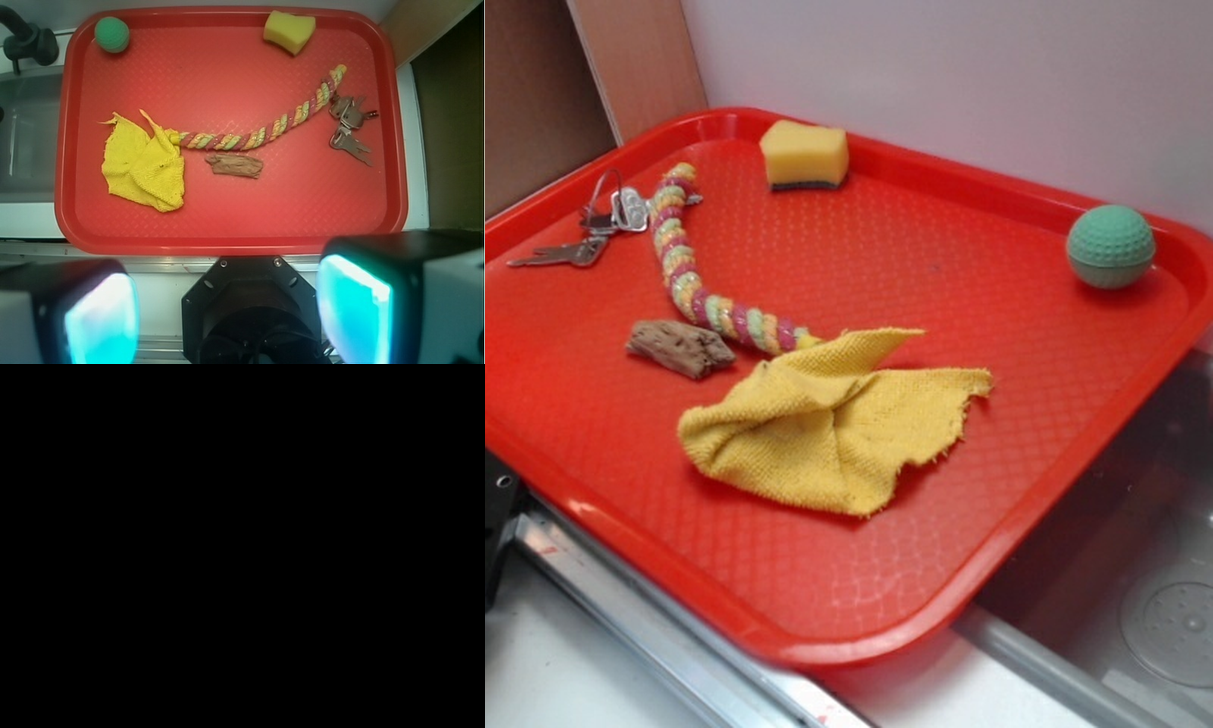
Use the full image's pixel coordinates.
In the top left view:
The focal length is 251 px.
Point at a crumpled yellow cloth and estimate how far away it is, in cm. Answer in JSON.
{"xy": [145, 168], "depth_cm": 28.3}
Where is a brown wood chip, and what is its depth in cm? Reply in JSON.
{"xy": [235, 164], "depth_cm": 28.6}
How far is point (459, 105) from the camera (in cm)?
24.8
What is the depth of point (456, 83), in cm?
24.8
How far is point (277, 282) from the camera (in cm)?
26.1
